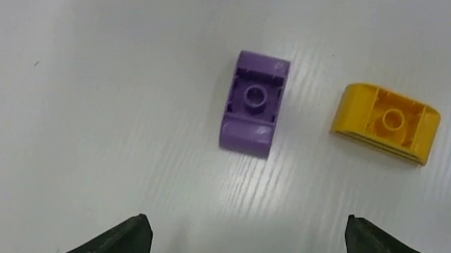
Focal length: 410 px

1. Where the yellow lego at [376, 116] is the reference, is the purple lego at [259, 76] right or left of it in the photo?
left
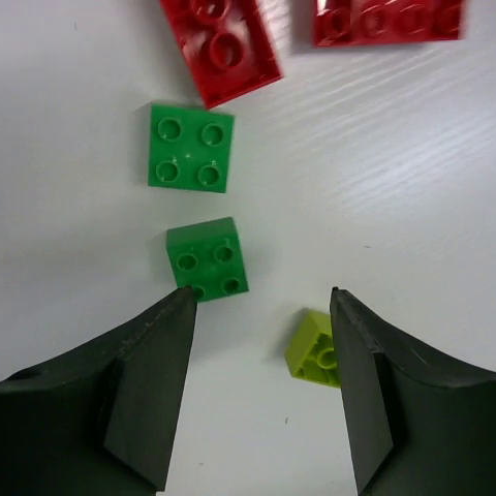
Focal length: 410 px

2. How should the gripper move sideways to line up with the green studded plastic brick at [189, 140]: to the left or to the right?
left
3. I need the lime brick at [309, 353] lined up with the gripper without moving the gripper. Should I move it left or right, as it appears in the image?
left
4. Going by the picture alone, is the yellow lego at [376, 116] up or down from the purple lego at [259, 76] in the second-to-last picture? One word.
down
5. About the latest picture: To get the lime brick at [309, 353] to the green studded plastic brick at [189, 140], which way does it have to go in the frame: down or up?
up
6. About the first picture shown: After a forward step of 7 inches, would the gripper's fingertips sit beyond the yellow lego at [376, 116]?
Yes
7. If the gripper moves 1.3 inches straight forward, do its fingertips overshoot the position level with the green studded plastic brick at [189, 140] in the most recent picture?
No
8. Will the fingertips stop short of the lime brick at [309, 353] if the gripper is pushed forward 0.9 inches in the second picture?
No
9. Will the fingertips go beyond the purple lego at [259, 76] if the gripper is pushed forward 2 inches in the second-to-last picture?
No
